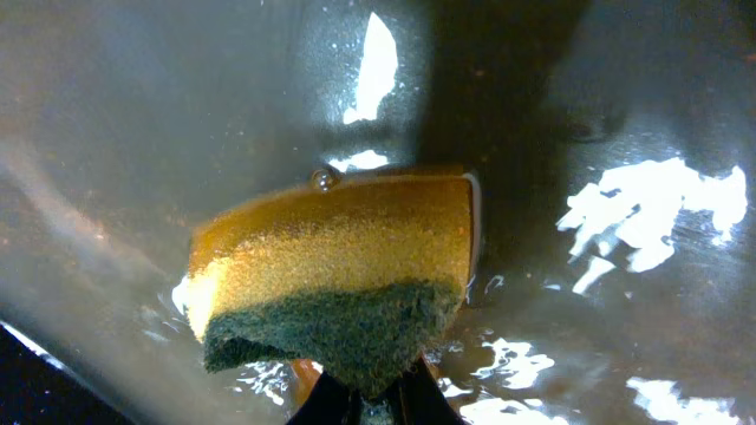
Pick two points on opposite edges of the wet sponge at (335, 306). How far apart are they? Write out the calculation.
Physical size ~ 3.7 cm
Endpoints: (328, 179), (340, 379)
Size in the image = sqrt((340 - 328)**2 + (379 - 179)**2) = 200 px
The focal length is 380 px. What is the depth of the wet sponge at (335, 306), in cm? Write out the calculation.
Depth = focal length * physical size / size in the image = 380 * 3.7 / 200 = 7.0 cm
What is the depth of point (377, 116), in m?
0.07
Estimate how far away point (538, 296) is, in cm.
8.2
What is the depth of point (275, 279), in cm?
7.5
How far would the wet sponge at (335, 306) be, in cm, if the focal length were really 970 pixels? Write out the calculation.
Depth = focal length * physical size / size in the image = 970 * 3.7 / 200 = 17.9 cm
